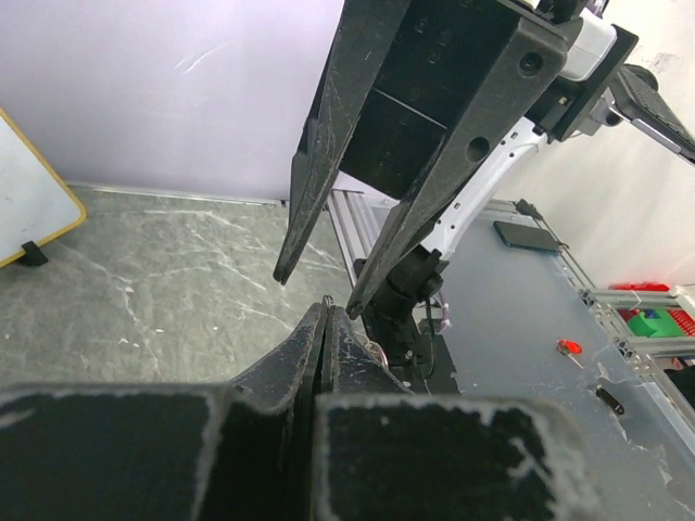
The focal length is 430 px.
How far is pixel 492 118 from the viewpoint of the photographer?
155 millimetres

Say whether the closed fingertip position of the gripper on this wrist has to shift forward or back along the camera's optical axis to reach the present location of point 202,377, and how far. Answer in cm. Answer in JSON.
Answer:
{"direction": "forward", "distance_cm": 35.1}

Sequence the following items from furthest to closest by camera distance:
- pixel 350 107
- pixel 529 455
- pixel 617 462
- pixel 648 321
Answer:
pixel 648 321, pixel 617 462, pixel 350 107, pixel 529 455

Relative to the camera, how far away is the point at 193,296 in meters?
0.574

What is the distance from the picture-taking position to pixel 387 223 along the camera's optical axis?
0.179 m

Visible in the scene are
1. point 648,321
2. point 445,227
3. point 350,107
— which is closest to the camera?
point 350,107

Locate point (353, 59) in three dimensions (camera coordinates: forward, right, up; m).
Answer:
(0.154, 0.003, 0.074)

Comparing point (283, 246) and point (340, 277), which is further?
point (340, 277)

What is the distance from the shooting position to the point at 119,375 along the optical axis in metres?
0.471

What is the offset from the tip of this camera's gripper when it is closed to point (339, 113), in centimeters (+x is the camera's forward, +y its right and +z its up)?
(0.9, -0.4, 7.5)

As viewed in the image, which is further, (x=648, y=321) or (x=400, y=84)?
(x=648, y=321)

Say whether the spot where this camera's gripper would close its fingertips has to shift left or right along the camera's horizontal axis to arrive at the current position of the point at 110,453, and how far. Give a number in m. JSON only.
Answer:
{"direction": "left", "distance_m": 0.019}

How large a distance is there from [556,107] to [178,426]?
1.769ft

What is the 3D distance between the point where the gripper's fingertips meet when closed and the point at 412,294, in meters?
0.438

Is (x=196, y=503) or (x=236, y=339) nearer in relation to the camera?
(x=196, y=503)

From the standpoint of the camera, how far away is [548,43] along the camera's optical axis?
142mm

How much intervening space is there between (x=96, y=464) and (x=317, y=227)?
0.731 m

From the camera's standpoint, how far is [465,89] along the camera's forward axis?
170 mm

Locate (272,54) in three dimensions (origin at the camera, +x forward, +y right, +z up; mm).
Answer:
(627, -110, 309)

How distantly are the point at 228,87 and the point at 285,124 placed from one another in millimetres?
108

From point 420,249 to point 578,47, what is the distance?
10.77 inches

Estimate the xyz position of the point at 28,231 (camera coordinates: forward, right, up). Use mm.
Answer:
(519, -392, 39)

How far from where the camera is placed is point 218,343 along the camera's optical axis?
0.537 meters

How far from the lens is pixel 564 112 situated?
0.473 metres

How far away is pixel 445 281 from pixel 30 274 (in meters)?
0.616

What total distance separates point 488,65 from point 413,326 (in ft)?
1.721

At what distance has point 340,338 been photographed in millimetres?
108
